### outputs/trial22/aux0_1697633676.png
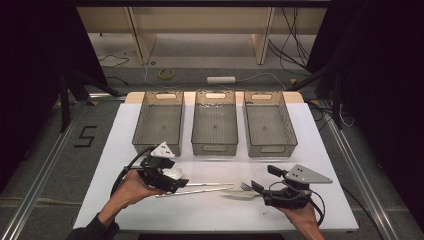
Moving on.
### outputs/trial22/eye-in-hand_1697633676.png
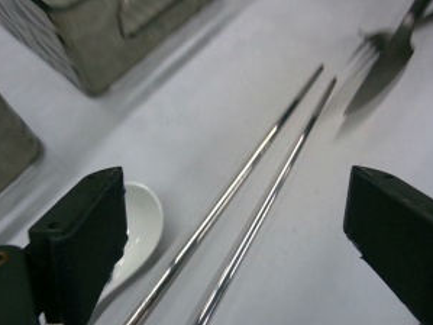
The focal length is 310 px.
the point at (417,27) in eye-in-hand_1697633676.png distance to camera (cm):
27.5
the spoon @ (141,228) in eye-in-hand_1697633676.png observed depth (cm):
18.2
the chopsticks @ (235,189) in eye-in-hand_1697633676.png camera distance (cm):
20.2
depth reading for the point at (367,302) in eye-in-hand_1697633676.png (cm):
18.4
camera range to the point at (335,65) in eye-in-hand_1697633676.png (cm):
24.9
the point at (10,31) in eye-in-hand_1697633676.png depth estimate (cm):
22.3
